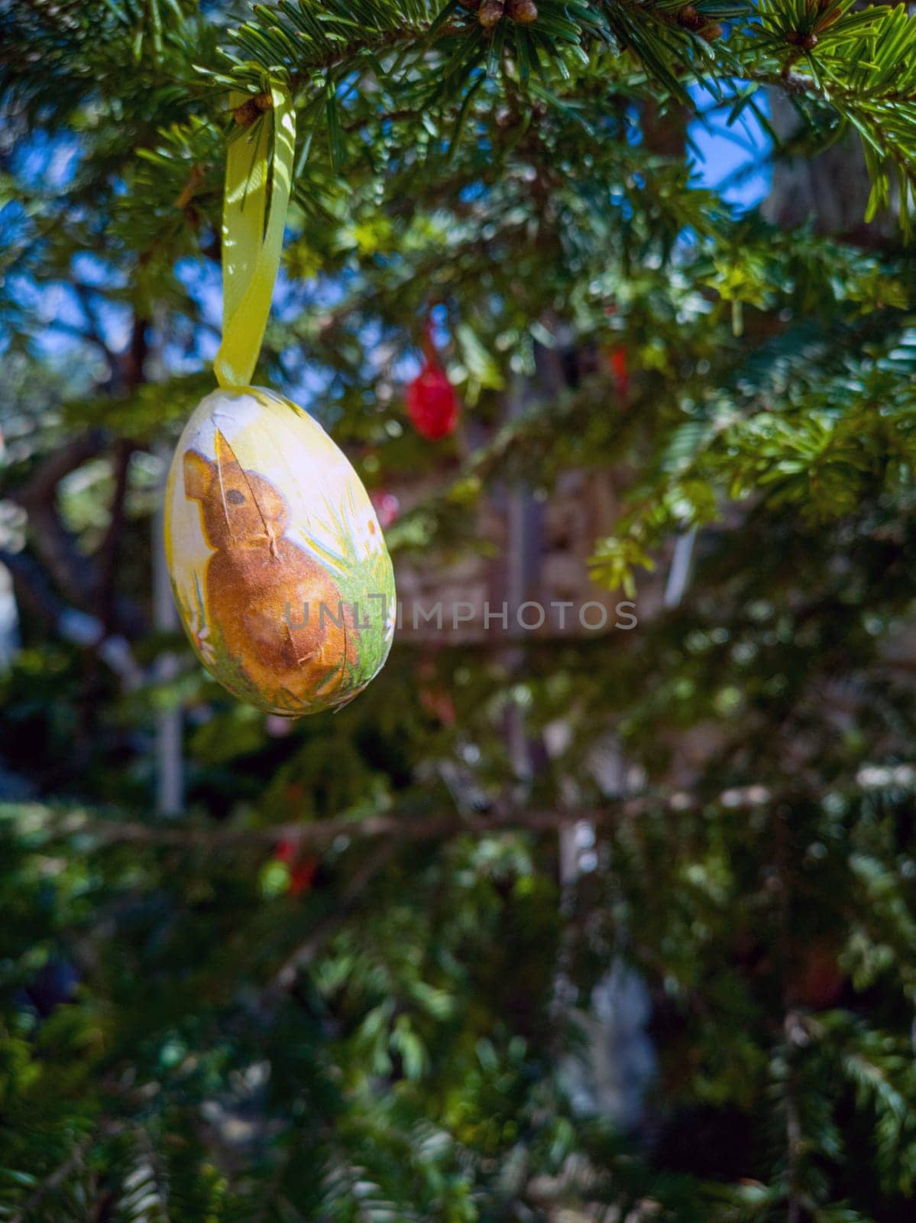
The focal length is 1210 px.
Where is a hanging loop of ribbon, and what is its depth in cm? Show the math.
Location: (252, 234)
Edges: (232, 385), (274, 85)
Size in the image = √((274 - 232)² + (385 - 85)²) = 303 px
Actual size ≈ 5.7 cm
Depth = focal length · actual size / size in the image = 1210 · 5.7 / 303 = 22.8 cm
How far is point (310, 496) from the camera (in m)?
0.231
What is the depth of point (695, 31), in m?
0.218
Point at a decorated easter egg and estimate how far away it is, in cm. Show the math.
Location: (275, 556)
Edges: (226, 391), (319, 709)
Size in the image = √((319 - 226)² + (709 - 391)²) = 331 px
Actual size ≈ 6.4 cm
Depth = focal length · actual size / size in the image = 1210 · 6.4 / 331 = 23.4 cm
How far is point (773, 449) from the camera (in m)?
0.255
